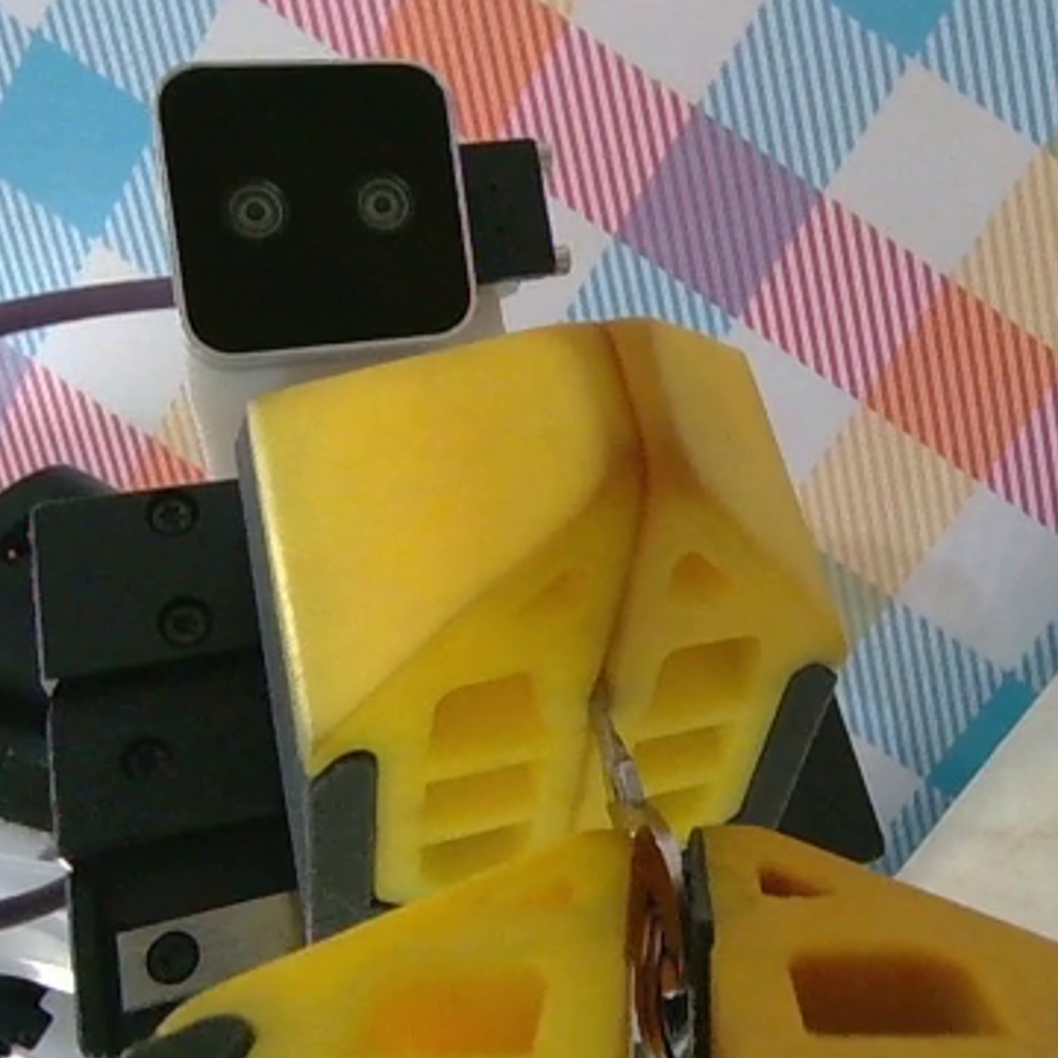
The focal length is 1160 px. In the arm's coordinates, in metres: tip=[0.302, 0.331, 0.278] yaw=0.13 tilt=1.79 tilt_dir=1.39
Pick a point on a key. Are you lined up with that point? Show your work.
Key: pixel (615, 762)
Going straight down, the gripper lands at: (666, 889)
Gap right in the image ≈ 0.003 m
Gap up in the image ≈ 0.010 m
Image right, in the arm's axes = (cos(yaw), sin(yaw)) = (cos(0.13), sin(0.13)) = (0.992, 0.130)
Image up, in the arm's axes = (-sin(yaw), cos(yaw)) = (-0.130, 0.992)
Move = gap right · image right + gap up · image up = 0.003 · (0.992, 0.130) + 0.010 · (-0.130, 0.992) = (0.002, 0.010) m
Goal = tip + move = (0.302, 0.331) + (0.002, 0.010) = (0.304, 0.341) m
Distance to move = √(0.002² + 0.010²) = 0.010 m
Lined up (within 0.02 m)? 0.010 < 0.02, so yes
